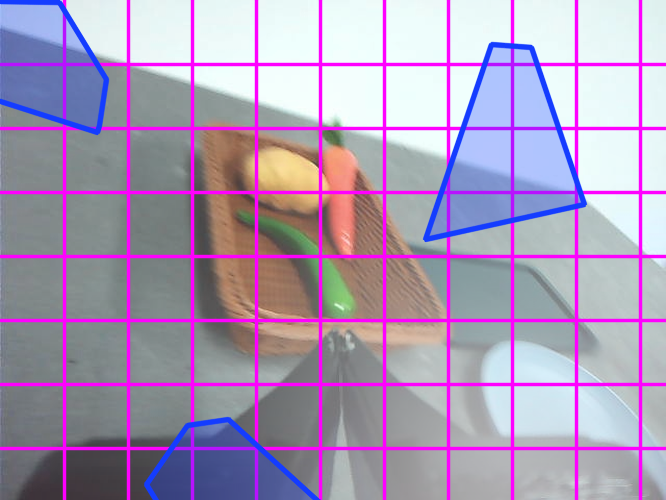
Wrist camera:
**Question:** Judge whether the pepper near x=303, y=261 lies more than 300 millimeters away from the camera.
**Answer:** yep

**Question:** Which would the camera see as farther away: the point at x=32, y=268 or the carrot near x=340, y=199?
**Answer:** carrot near x=340, y=199

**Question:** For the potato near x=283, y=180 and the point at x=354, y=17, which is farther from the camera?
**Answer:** point at x=354, y=17

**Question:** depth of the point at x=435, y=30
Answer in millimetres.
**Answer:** 790

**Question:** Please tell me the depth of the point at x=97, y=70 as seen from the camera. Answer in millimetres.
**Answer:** 616

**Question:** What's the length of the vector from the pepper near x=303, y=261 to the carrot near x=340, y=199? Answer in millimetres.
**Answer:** 111

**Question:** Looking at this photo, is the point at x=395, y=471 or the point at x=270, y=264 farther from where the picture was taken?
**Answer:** point at x=270, y=264

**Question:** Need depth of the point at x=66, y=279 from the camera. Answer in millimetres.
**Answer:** 341

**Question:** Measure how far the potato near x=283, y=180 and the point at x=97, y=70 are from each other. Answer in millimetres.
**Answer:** 335

